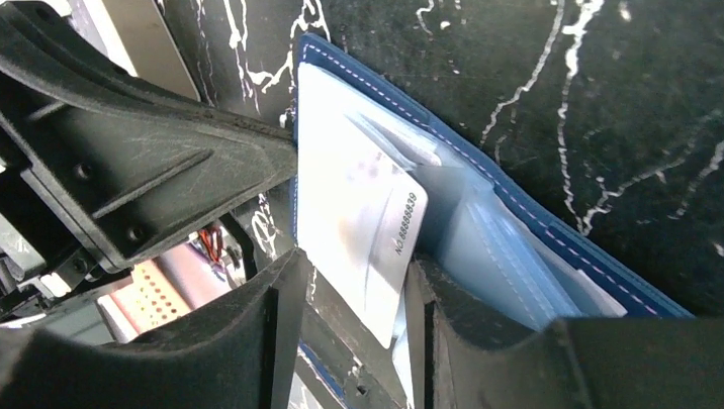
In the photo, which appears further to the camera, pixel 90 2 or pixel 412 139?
pixel 90 2

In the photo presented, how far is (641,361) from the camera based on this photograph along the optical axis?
0.031 meters

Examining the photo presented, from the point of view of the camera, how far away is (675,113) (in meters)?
0.075

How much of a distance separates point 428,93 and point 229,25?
4.63 inches

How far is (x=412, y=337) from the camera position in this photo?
0.416 ft

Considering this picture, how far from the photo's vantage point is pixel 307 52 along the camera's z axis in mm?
150

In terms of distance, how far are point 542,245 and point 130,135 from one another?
0.146 metres

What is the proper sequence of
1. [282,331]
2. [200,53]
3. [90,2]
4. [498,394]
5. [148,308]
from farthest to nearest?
[148,308], [90,2], [200,53], [282,331], [498,394]

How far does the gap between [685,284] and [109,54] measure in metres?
0.299

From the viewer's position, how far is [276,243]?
0.265 metres

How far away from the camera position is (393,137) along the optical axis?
0.412ft

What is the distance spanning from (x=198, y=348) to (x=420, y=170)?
2.94 inches

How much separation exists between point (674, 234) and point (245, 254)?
11.00 inches

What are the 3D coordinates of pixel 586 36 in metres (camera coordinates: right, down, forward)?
(0.042, -0.032, 0.081)

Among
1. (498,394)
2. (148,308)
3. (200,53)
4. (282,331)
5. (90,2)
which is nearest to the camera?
(498,394)

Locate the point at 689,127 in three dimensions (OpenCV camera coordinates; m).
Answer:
(0.057, -0.013, 0.074)

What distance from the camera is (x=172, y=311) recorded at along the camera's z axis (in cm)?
69.9

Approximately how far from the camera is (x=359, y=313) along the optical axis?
0.551ft

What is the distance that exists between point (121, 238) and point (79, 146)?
3.7 centimetres

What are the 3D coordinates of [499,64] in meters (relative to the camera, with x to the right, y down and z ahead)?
(0.031, -0.032, 0.098)

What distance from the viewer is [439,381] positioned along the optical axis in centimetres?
7.9

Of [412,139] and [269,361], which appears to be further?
[412,139]

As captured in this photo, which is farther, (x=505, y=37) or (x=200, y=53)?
(x=200, y=53)
